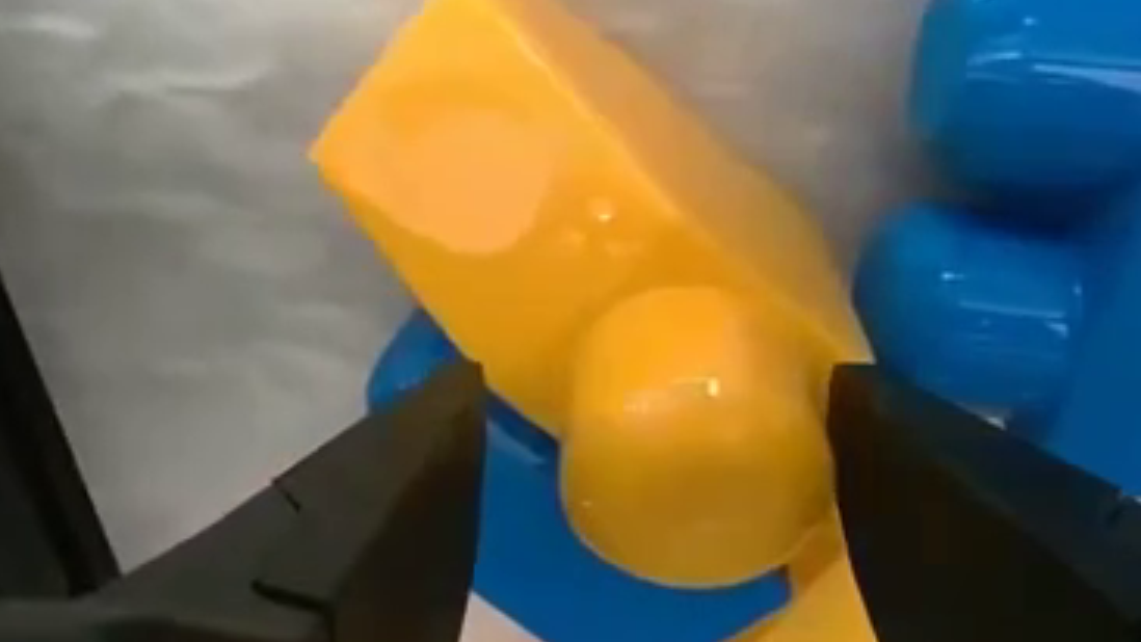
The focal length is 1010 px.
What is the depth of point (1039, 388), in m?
0.118
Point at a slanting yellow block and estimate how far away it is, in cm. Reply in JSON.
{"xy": [603, 253], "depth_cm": 11.2}
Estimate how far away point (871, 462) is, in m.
0.091
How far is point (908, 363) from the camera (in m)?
0.121
